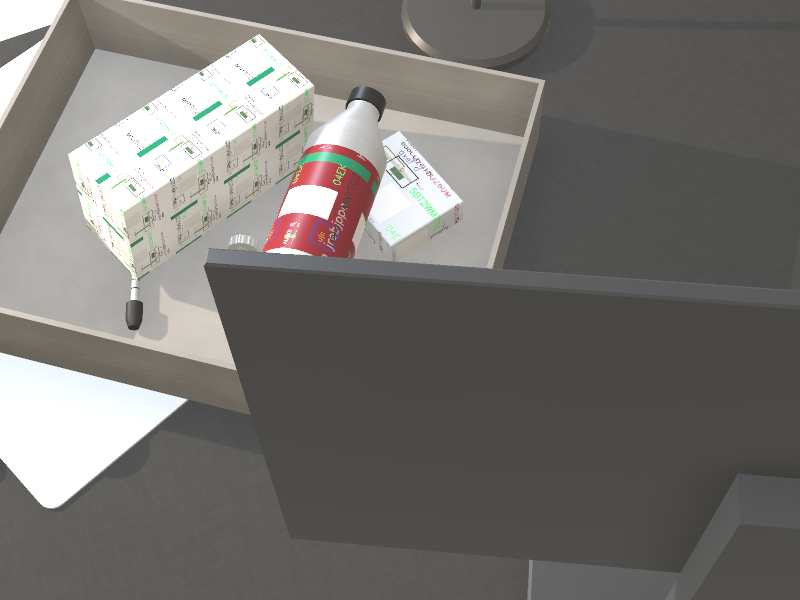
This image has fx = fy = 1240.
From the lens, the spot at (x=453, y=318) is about 48 cm away.
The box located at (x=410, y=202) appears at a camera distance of 97 cm.
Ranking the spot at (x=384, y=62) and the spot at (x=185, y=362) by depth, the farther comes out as the spot at (x=384, y=62).
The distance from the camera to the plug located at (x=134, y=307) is 94 cm.
